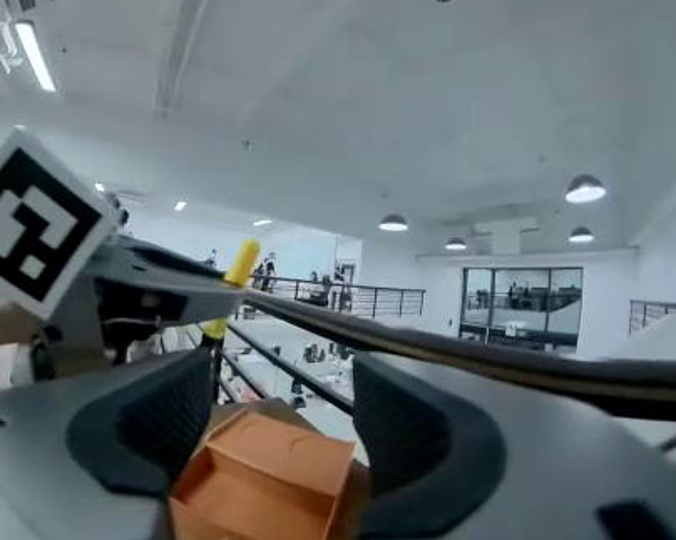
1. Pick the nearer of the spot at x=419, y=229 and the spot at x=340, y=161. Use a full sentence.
Comparing the spot at x=419, y=229 and the spot at x=340, y=161, the smaller distance from the camera belongs to the spot at x=340, y=161.
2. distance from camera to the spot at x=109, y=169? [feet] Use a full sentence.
The camera depth at the spot at x=109, y=169 is 8.4 ft.
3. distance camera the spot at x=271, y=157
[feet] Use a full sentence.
From the viewpoint of this photo, the spot at x=271, y=157 is 12.8 ft away.
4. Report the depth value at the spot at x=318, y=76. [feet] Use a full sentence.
The camera depth at the spot at x=318, y=76 is 7.6 ft.
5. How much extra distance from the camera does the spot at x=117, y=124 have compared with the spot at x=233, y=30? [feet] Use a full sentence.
The depth of the spot at x=117, y=124 minus the depth of the spot at x=233, y=30 comes out to 2.6 ft.
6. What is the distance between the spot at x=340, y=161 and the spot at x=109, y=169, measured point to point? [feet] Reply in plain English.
Straight-line distance, the spot at x=340, y=161 to the spot at x=109, y=169: 12.6 ft.
